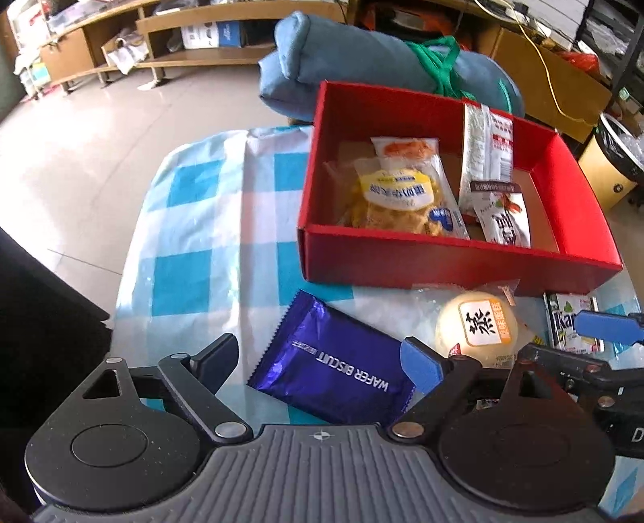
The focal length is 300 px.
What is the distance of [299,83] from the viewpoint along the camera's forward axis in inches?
10.77

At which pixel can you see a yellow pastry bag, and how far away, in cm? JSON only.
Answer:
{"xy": [397, 201], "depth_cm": 21.0}

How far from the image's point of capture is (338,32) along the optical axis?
269 mm

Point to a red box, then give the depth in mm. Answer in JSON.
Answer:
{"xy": [455, 258], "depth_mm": 177}

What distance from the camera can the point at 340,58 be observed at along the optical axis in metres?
0.26

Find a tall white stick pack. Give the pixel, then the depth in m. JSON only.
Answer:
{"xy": [487, 149], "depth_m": 0.241}

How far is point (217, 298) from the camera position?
8.60 inches

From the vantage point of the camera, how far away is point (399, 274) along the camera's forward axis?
20.3cm

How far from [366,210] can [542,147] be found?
0.26m

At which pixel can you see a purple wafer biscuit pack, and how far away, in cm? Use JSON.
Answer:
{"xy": [334, 362], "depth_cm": 19.0}

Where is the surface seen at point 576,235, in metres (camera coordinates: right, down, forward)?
(0.263, -0.036, 0.226)

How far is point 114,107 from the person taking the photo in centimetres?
81.2

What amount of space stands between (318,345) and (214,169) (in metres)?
0.20

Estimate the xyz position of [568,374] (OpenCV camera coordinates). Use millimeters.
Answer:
(112, 47, 96)

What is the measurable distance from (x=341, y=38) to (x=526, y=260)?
0.30m

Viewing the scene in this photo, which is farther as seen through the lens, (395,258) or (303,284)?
(303,284)

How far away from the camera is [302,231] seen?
173 millimetres

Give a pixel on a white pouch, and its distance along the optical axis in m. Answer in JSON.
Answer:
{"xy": [507, 223], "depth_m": 0.227}

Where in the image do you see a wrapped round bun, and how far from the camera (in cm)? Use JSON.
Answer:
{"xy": [477, 328], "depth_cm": 16.5}

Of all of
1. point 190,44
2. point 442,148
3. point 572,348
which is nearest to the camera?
point 572,348

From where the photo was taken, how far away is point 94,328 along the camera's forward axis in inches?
12.05

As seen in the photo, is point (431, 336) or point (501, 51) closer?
point (431, 336)

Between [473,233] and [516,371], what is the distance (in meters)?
0.19
